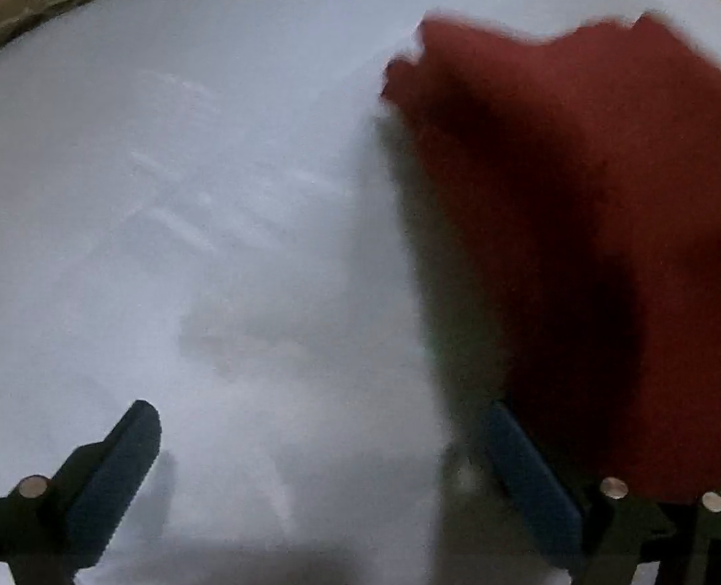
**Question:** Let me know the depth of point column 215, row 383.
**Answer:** About 154 millimeters

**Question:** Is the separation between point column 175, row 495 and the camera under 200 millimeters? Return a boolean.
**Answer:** True

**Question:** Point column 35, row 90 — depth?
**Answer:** About 324 millimeters

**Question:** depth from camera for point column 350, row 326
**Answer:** About 165 millimeters

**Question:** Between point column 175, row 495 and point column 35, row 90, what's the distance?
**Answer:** About 477 millimeters

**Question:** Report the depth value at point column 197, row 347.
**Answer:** About 162 millimeters

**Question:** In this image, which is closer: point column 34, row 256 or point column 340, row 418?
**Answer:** Point column 340, row 418

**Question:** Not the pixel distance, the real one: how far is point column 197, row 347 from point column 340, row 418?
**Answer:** About 67 millimeters

